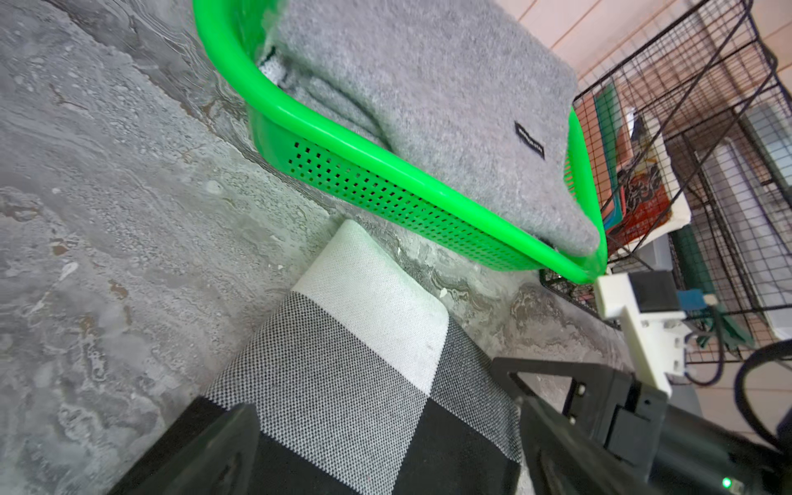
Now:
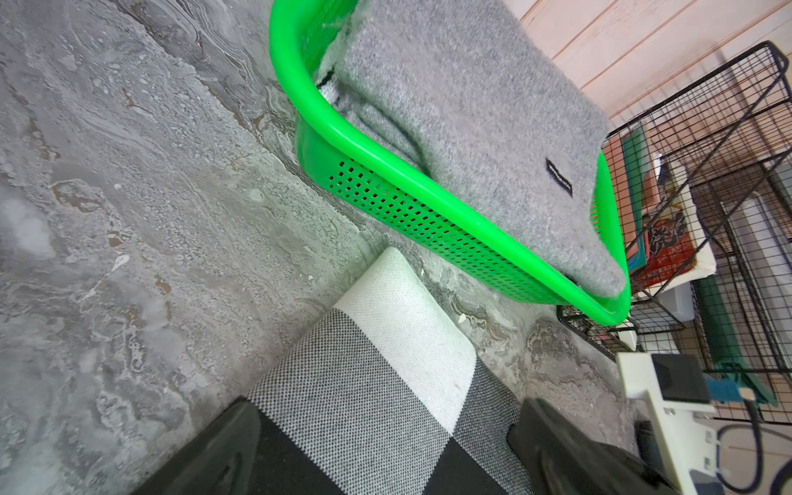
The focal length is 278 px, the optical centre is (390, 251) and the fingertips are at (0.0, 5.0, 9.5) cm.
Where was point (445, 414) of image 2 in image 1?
[420, 377]
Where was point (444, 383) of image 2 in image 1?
[416, 346]
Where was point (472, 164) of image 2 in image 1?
[432, 133]
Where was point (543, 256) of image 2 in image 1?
[515, 221]
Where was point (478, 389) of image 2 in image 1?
[453, 345]
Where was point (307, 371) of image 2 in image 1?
[268, 359]
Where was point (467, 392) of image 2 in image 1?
[441, 350]
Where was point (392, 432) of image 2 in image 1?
[367, 404]
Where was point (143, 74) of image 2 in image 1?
[72, 67]
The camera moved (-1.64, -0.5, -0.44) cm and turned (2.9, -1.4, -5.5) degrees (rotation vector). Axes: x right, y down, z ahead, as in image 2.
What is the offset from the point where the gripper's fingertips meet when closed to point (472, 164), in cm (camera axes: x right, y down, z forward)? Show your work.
In image 1: (432, 133)
Lens distortion: small
Without the rotation = (432, 133) rotated by (-2.9, 1.4, 5.5) degrees = (448, 154)
Shift in x = 448 - 472 = -24 px
Pixels from centre = 448 - 390 = 58 px
Depth = (focal length · move right - pixels from centre · move ahead) / shift = (278 · (-1.64) - 58 · (-0.44)) / (-24) = (-455.92 - (-25.52)) / (-24) = -430.4 / (-24) = 17.9 cm
Right of the camera ≈ 5.3 cm
Down from the camera ≈ -5.3 cm
From the fingertips = (right, down, depth) - fingertips = (5.3, -5.3, 17.9) - (0.0, 5.0, 9.5) = (5.3, -10.3, 8.4) cm
Between the fingers? no
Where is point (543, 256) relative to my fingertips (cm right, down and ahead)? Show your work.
In image 1: (515, 221)
Lens distortion: small
Without the rotation = (515, 221) rotated by (-2.9, 1.4, 5.5) degrees = (525, 247)
Shift in x = 525 - 543 = -18 px
Pixels from centre = 525 - 390 = 135 px
Depth = (focal length · move right - pixels from centre · move ahead) / shift = (278 · (-1.64) - 135 · (-0.44)) / (-18) = (-455.92 - (-59.4)) / (-18) = -396.52 / (-18) = 22.0 cm
Right of the camera = (x - centre x) · depth / focal length = (543 - 390) · 22.0 / 278 = 12.1 cm
Down from the camera = (y - centre y) · depth / focal length = (256 - 251) · 22.0 / 278 = 0.4 cm
From the fingertips = (right, down, depth) - fingertips = (12.1, 0.4, 22.0) - (0.0, 5.0, 9.5) = (12.1, -4.6, 12.5) cm
Between the fingers? no
